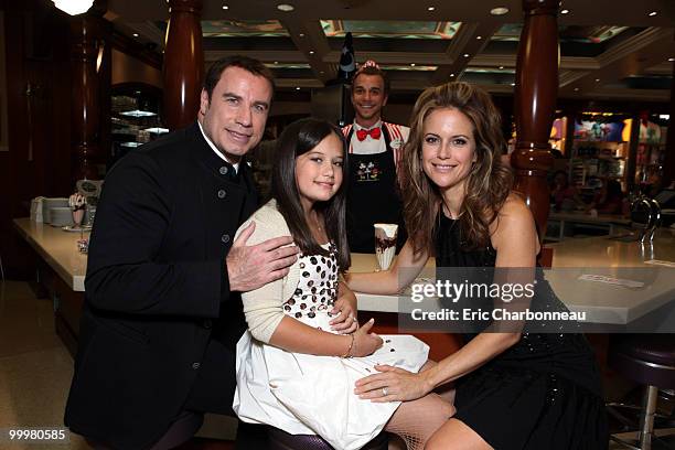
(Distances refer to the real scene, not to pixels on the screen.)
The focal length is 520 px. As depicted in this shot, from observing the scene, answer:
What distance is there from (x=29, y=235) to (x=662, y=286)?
3.47 metres

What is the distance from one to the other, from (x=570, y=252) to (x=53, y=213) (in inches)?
139

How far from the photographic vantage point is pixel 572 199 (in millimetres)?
8094

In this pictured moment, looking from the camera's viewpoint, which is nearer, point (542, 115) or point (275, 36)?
point (542, 115)

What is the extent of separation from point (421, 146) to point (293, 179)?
44 cm

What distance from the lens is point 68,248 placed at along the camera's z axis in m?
2.75

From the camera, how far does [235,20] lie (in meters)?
6.43

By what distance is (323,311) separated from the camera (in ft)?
5.10

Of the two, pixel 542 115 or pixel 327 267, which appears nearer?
pixel 327 267

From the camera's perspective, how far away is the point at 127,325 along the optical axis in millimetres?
1514

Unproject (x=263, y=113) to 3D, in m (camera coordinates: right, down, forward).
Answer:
(-0.23, -0.35, 1.64)

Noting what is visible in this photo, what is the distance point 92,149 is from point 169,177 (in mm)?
3984

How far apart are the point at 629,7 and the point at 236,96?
5.44 meters

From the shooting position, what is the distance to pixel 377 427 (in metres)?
1.34

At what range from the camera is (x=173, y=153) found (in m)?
1.57

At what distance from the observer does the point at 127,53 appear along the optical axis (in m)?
7.91

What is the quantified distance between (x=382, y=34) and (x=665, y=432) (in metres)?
7.16

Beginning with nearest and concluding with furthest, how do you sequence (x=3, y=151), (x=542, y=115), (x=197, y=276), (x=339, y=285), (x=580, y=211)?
(x=197, y=276), (x=339, y=285), (x=542, y=115), (x=3, y=151), (x=580, y=211)

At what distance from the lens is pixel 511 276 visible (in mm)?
1517

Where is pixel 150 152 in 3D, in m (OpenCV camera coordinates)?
(-0.55, -0.21, 1.52)

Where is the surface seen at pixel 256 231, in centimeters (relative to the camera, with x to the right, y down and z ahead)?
(-23, 2, 147)

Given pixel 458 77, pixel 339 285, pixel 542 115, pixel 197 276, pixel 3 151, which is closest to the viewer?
pixel 197 276
